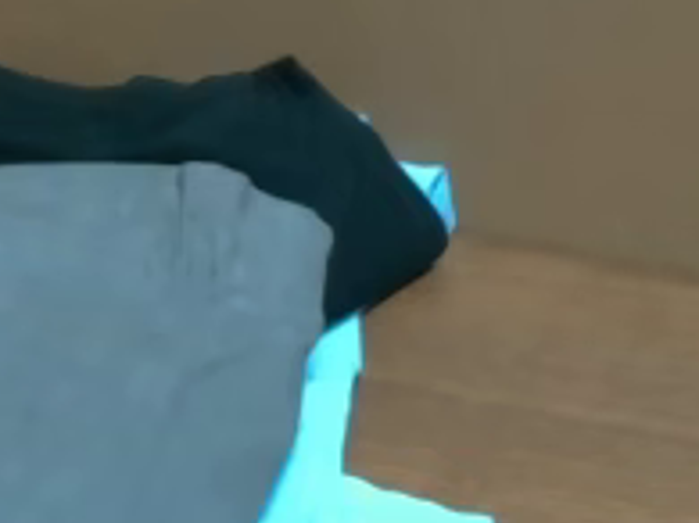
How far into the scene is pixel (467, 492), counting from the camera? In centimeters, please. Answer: 41.1 centimeters.
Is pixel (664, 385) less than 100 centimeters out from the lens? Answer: Yes.
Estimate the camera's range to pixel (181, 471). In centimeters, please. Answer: 35.4 centimeters.
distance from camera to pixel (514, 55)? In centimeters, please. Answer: It's roughly 58.4 centimeters from the lens.
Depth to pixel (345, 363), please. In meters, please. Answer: Approximately 0.476 meters.
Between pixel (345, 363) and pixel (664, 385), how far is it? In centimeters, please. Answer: Just about 14.1 centimeters.
